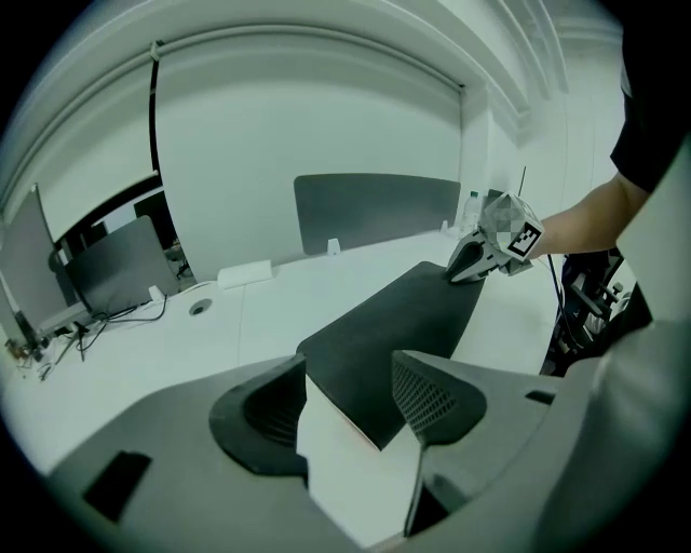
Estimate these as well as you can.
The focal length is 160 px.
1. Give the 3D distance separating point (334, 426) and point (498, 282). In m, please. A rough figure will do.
Just about 0.53 m.
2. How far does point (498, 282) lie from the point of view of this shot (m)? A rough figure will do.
Close to 0.37 m.
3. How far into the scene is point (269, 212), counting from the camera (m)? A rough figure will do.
It's roughly 0.63 m from the lens.
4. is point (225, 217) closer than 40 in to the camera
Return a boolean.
true
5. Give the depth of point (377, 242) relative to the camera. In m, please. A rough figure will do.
0.61 m.
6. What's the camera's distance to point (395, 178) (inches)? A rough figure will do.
Roughly 20 in.
